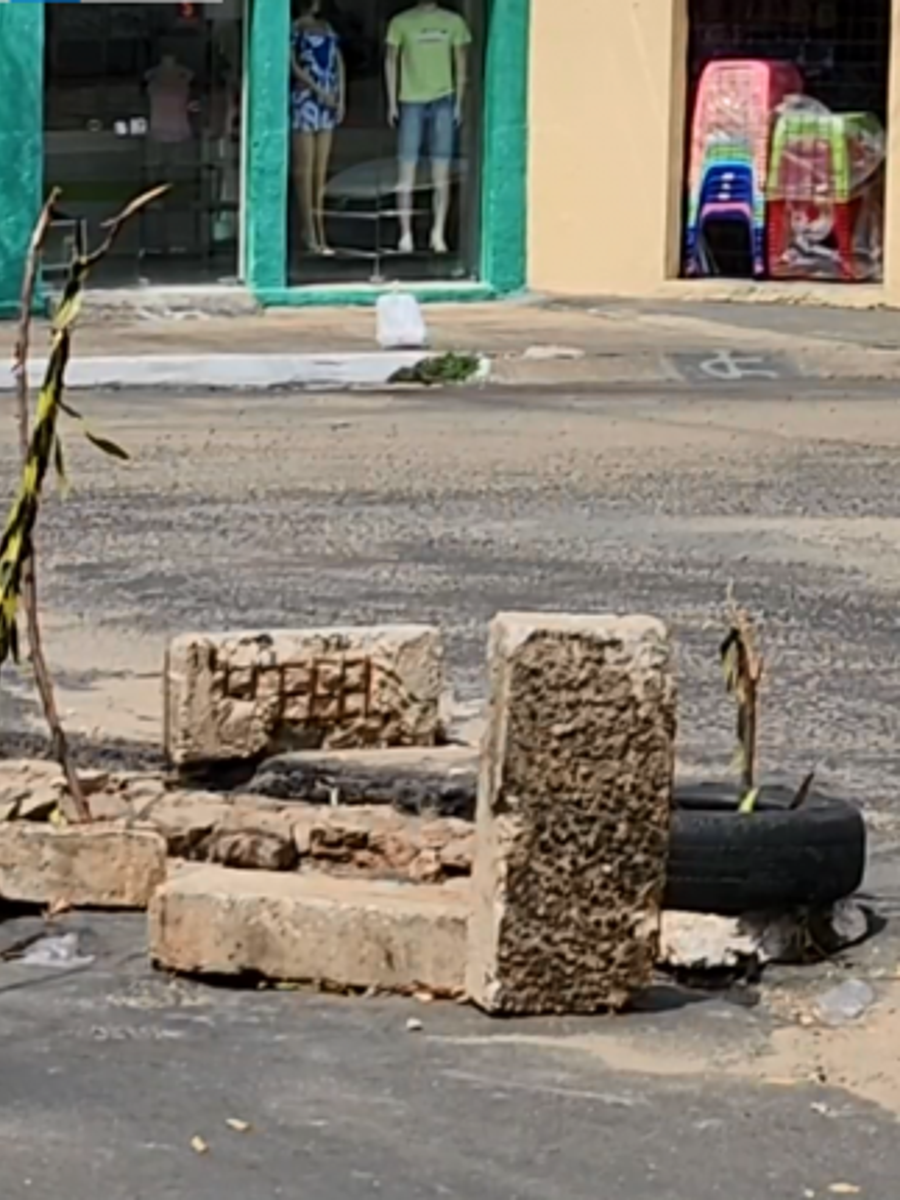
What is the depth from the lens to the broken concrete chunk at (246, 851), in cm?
1189.0
